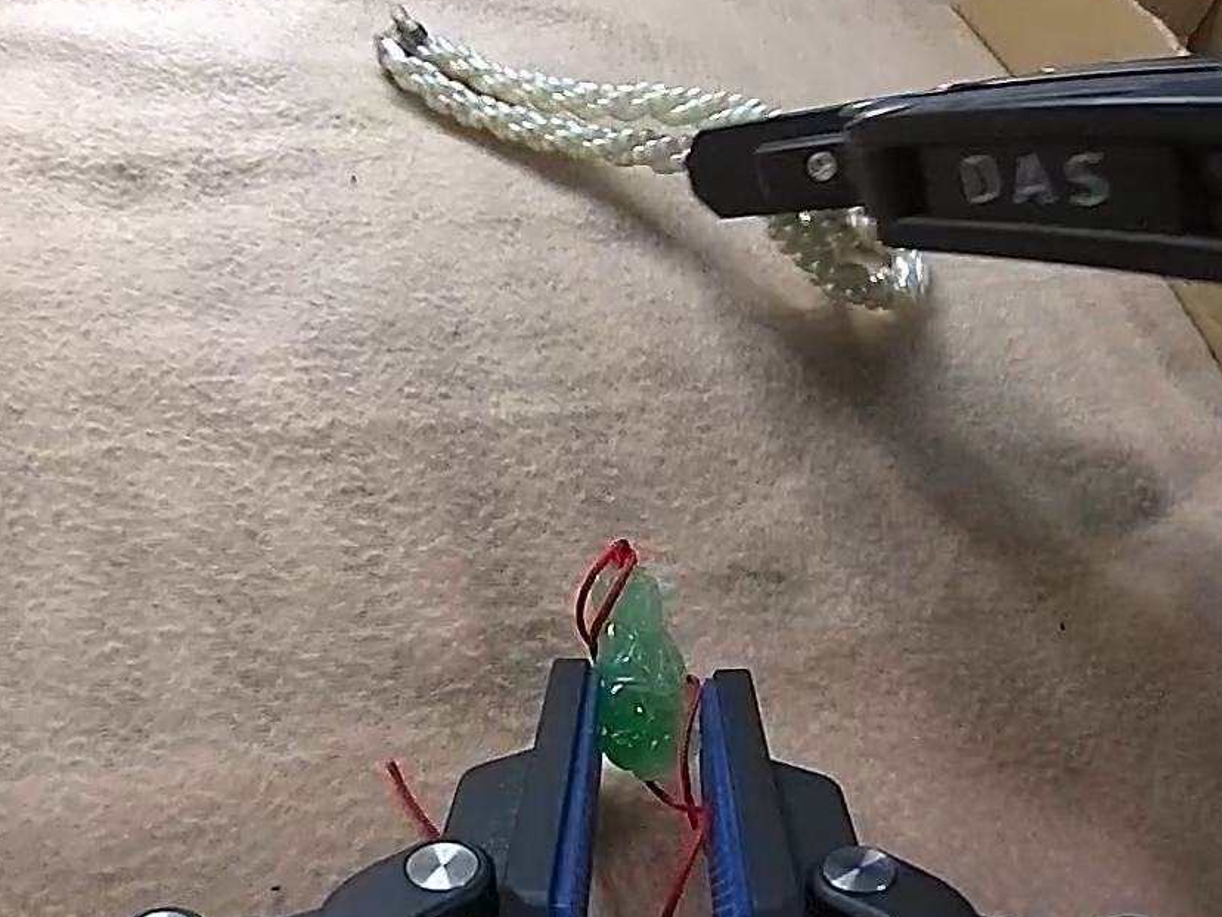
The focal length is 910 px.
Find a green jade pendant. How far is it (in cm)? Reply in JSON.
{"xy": [636, 660], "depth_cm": 12.1}
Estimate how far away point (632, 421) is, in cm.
16.8
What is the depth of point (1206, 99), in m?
0.067
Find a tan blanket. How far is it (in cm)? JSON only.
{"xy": [21, 427], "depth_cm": 13.4}
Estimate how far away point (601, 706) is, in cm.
12.0
